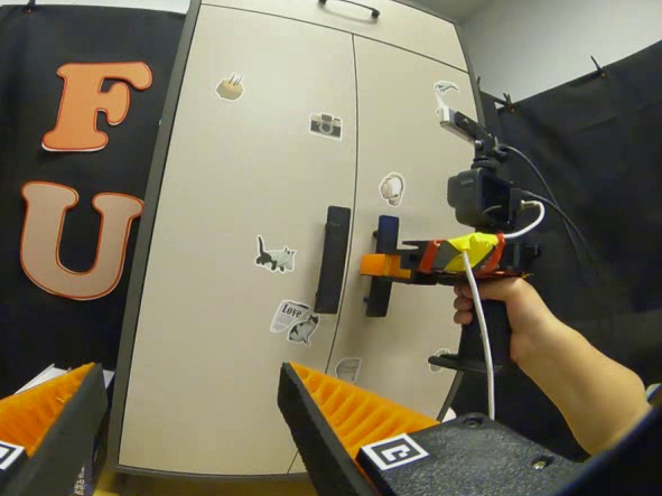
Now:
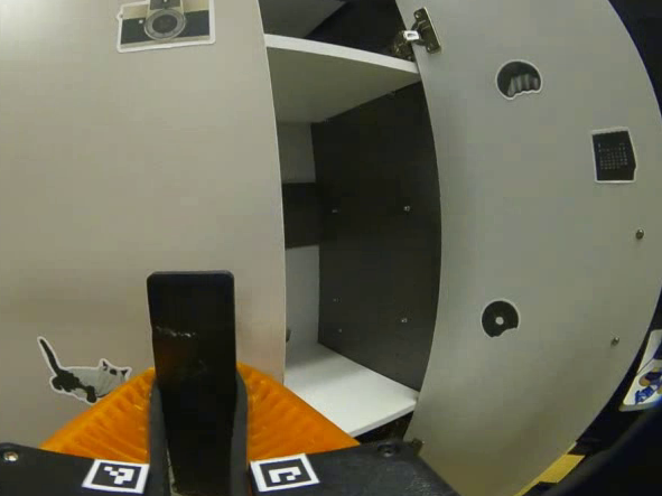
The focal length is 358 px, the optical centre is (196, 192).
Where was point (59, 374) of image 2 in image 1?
[263, 254]
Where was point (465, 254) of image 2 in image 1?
hidden
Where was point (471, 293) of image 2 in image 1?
hidden
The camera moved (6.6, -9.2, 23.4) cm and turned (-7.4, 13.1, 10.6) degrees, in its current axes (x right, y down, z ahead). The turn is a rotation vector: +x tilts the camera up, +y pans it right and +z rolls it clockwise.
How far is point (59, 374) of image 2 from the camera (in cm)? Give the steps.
Same point in image 1: (263, 254)
Lens distortion: too large to triangulate
Estimated depth ≈ 16.1 cm
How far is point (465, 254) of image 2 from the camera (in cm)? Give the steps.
Same point in image 1: hidden, so can't triangulate
Estimated depth ≈ 28.7 cm
